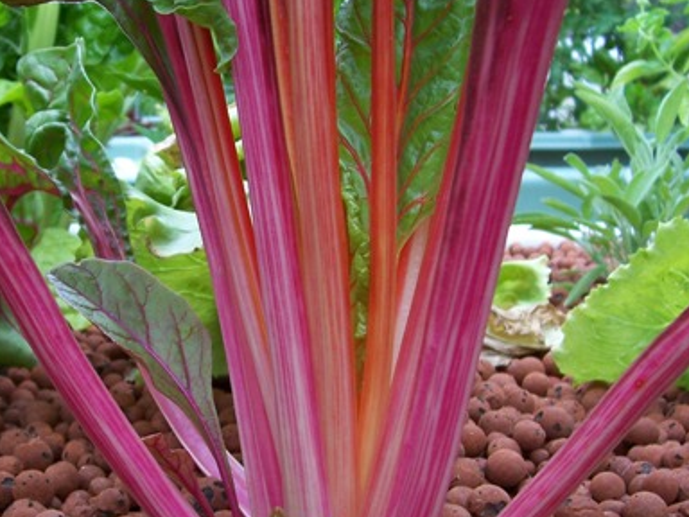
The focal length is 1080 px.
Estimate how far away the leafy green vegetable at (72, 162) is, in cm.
48.0
